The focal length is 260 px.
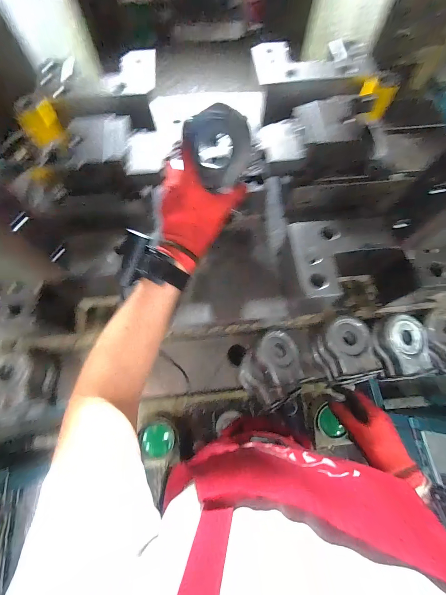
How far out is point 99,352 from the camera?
0.935ft

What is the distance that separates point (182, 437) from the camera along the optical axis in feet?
1.786

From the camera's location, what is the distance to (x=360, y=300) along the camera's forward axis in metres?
0.565

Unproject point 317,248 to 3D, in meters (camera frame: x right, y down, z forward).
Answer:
(0.151, -0.079, 0.416)

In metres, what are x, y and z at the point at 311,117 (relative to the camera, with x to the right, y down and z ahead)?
(0.156, -0.316, 0.458)

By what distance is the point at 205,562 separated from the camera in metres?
0.162

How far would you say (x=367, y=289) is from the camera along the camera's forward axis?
1.716 ft

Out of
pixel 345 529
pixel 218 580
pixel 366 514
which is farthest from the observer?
pixel 366 514

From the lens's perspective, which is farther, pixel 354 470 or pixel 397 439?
pixel 397 439

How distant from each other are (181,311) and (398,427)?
2.358 ft

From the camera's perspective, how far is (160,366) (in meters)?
0.564

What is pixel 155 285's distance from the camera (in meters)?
0.301

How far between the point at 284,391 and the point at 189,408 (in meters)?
0.207

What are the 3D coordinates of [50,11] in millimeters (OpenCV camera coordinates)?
(-544, -903, 822)

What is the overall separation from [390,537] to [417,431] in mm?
688

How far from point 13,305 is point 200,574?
40.2cm

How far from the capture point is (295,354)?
543 millimetres

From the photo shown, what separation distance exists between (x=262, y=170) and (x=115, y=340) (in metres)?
0.400

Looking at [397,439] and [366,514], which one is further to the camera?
[397,439]

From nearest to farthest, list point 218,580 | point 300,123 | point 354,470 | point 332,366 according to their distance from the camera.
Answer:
point 218,580 < point 354,470 < point 300,123 < point 332,366

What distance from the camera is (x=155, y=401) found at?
553 millimetres

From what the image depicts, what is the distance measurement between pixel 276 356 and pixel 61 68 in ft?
2.475
